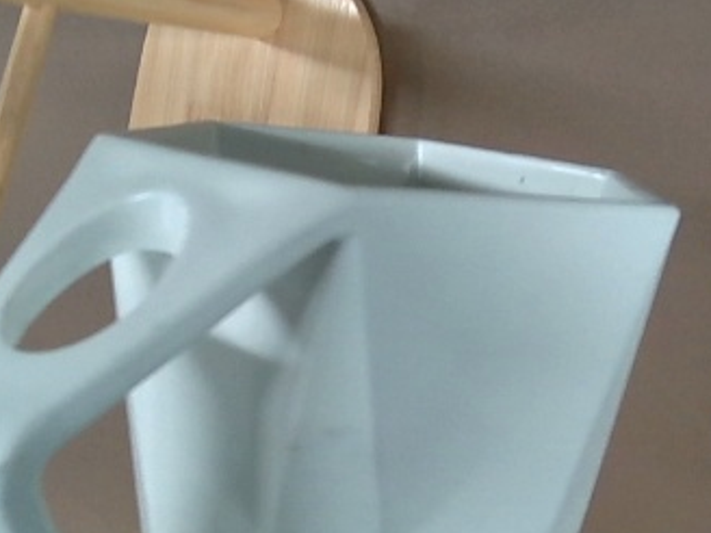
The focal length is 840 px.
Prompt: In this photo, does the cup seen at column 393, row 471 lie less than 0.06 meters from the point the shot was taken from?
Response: Nope

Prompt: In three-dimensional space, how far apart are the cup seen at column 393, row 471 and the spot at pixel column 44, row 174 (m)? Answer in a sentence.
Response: The spot at pixel column 44, row 174 lies at a distance from the cup seen at column 393, row 471 of about 0.429 meters.

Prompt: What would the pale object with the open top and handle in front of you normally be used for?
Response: It is normally used for holding liquid, such as for drinking or pouring.

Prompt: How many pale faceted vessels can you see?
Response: Just one

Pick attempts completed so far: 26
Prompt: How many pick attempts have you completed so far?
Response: 26 pick attempts

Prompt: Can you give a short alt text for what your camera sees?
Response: Close-up of a pale, angular vessel near wooden items

